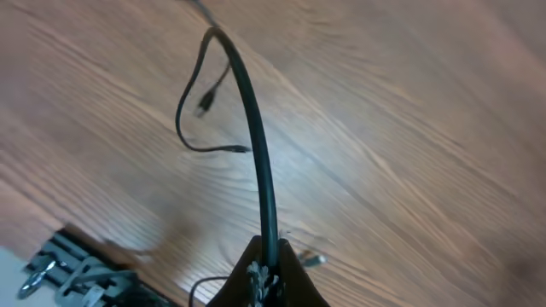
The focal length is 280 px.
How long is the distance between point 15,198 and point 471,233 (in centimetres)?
71.7

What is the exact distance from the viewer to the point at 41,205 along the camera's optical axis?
369 mm

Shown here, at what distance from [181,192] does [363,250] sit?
30.6 cm

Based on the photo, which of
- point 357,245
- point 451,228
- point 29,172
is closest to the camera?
point 29,172

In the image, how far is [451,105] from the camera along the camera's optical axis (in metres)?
0.50

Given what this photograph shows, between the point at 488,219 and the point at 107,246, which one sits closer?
the point at 107,246

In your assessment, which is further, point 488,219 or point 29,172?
point 488,219

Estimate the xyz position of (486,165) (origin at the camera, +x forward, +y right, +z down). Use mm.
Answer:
(507, 394, 21)

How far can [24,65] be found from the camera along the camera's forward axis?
1.207ft

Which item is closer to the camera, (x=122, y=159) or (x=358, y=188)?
(x=122, y=159)

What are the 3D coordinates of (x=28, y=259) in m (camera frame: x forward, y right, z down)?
(0.364, -0.325, 0.140)

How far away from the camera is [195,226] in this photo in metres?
0.41

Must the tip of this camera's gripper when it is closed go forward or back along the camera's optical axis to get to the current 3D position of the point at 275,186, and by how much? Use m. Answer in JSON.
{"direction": "forward", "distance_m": 0.335}

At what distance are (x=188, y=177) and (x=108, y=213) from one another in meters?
0.12

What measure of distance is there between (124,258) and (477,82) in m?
0.66

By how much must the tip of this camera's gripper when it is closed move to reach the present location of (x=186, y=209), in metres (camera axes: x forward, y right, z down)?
(0.309, -0.127, 0.047)

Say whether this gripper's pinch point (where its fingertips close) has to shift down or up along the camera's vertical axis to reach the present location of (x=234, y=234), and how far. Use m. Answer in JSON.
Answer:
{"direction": "down", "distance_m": 0.088}

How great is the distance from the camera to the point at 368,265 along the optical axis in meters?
0.46

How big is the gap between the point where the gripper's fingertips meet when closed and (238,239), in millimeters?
340

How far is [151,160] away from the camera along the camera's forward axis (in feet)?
1.30

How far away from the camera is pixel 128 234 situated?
1.274 feet

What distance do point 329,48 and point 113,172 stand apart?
0.38 metres

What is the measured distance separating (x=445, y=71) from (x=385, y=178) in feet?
0.75

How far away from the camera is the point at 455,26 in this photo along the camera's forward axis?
0.50 metres

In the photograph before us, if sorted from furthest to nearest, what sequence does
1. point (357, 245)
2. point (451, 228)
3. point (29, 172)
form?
point (451, 228)
point (357, 245)
point (29, 172)

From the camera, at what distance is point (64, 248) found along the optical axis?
0.36 meters

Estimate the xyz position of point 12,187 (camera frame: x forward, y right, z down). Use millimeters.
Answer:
(363, -346, 44)
